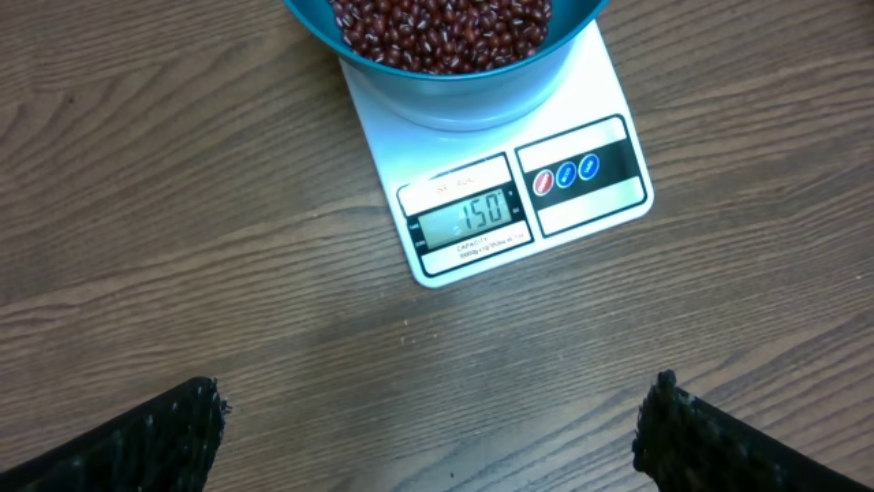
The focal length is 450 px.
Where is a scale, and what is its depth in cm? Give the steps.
Position in the image: (597, 103)
Endpoints: (380, 178), (622, 96)
Size in the image = √((622 − 380)² + (178 − 96)²) = 256 px
Physical size ≈ 15.1 cm
Depth = focal length × physical size ÷ size in the image = 450 × 15.1 ÷ 256 = 26.5 cm
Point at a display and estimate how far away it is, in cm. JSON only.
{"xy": [471, 213], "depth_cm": 26.1}
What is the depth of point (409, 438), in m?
0.271
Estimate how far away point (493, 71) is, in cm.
17.9
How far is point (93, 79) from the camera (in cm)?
28.3
